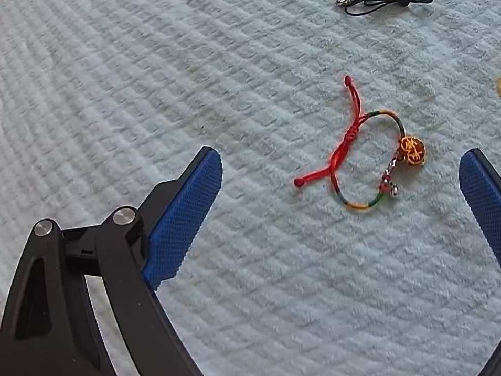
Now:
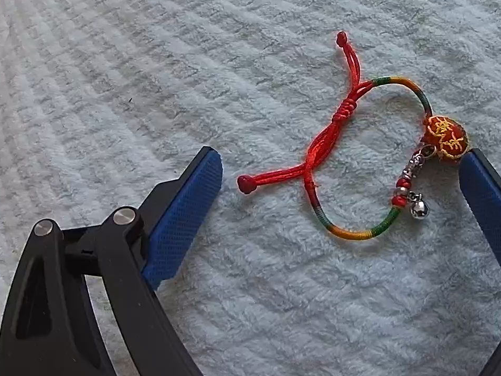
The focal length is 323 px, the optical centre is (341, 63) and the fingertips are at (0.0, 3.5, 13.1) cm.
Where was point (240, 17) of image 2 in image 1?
[273, 58]
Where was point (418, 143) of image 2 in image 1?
[395, 151]
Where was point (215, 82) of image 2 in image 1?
[266, 113]
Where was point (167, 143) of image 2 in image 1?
[239, 157]
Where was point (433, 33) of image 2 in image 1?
[409, 72]
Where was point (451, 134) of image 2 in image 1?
[414, 149]
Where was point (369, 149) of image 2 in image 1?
[366, 155]
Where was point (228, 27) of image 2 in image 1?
[265, 67]
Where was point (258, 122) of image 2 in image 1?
[299, 140]
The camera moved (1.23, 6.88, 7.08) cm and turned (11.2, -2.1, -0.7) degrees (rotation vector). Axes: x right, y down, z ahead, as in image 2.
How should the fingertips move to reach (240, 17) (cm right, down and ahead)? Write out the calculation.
In image 1: (273, 58)
Lens distortion: small
With the camera's turn undone = (273, 58) rotated by (-11.2, 2.1, 0.7) degrees = (284, 121)
Shift in y = 121 − 17 = 104 px
Pixels from centre = 121 − 63 = 58 px
Depth = (focal length × move down − pixels from centre × move ahead) / shift = (323 × 6.88 − 58 × 7.08) / 104 = (2222.24 − 410.64) / 104 = 1811.6 / 104 = 17.4 cm
Right of the camera ≈ -5.7 cm
Down from the camera ≈ -2.6 cm
Offset = (right, down, depth) − fingertips = (-5.7, -2.6, 17.4) − (0.0, 3.5, 13.1) = (-5.7, -6.1, 4.3) cm
Would closing now pinch that exact spot? no
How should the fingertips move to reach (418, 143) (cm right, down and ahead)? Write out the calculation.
In image 1: (395, 151)
Lens distortion: small
With the camera's turn undone = (395, 151) rotated by (-11.2, 2.1, 0.7) degrees = (410, 225)
Shift in y = 225 − 143 = 82 px
Pixels from centre = 225 − 63 = 162 px
Depth = (focal length × move down − pixels from centre × move ahead) / shift = (323 × 6.88 − 162 × 7.08) / 82 = (2222.24 − 1146.96) / 82 = 1075.28 / 82 = 13.1 cm
Right of the camera ≈ 3.2 cm
Down from the camera ≈ 3.4 cm
Offset = (right, down, depth) − fingertips = (3.2, 3.4, 13.1) − (0.0, 3.5, 13.1) = (3.2, -0.1, 0.0) cm
Would closing now pinch that exact spot? maybe
